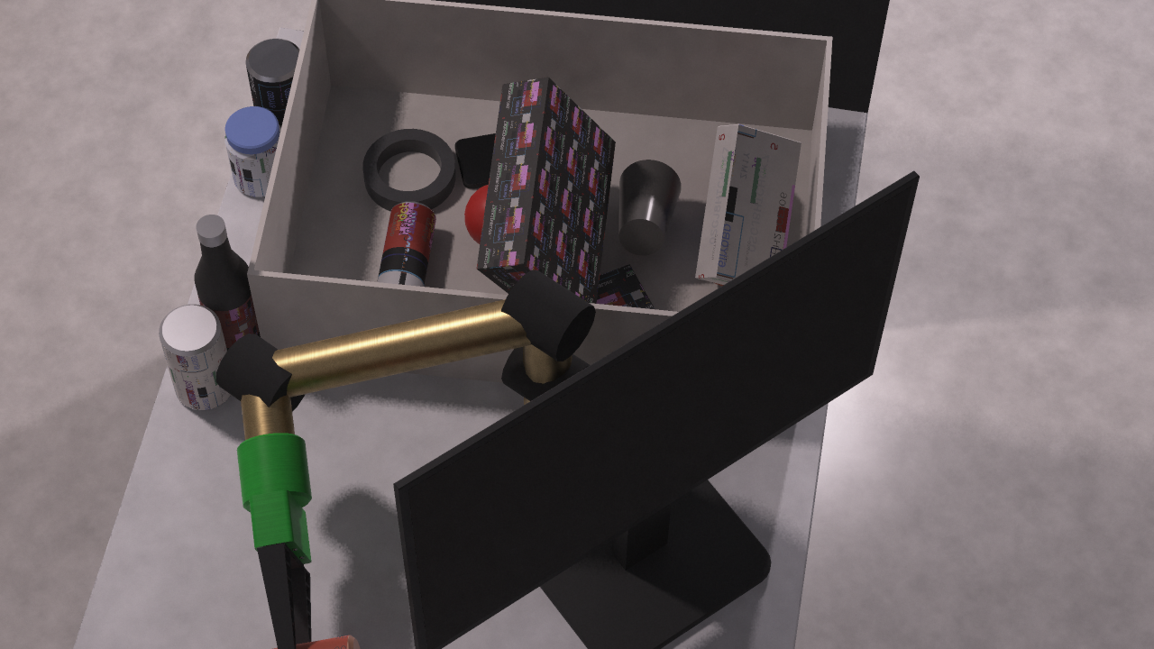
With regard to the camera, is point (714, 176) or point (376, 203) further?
point (376, 203)

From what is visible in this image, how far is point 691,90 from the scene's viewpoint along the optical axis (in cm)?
256.9

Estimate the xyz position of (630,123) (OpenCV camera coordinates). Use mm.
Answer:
(65, -243, 2611)

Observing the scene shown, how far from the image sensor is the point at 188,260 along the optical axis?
355.7cm

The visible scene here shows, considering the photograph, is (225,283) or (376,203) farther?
(376,203)

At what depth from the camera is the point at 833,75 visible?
2.947m

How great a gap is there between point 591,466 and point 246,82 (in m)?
1.932

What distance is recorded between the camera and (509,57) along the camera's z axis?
255.5cm

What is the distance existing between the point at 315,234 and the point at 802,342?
682 mm

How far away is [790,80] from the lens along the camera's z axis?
99.74 inches

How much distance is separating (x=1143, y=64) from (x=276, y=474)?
2.200 m

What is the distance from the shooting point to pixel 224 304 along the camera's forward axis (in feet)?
7.598

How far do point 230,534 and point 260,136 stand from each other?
0.469m

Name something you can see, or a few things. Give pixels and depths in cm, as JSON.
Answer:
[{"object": "monitor", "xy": [650, 451], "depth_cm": 206.3}, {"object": "jar", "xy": [251, 148], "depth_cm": 246.9}]

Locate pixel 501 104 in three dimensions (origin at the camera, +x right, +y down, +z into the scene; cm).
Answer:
(-8.3, -24.2, 237.2)

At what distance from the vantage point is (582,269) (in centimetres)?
238.7

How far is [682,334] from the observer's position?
191.8cm
